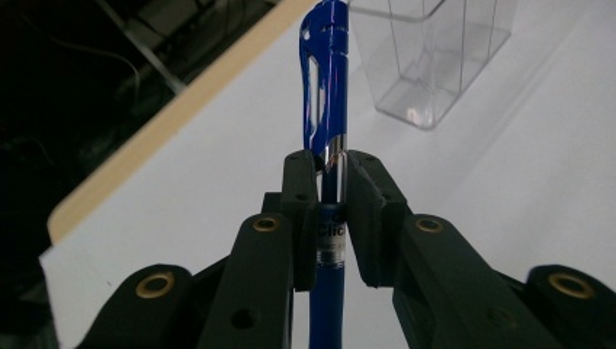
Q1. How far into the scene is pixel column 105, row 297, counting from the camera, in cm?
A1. Depth: 28.1 cm.

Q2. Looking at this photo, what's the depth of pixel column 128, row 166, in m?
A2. Around 0.401 m.

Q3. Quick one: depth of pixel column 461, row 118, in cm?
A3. Somewhere near 24.5 cm.

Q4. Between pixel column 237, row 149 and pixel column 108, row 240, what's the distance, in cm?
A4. Around 16.2 cm, point to point.

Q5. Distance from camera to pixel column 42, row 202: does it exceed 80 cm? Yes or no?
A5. yes

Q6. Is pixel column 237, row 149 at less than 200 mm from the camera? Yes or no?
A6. no

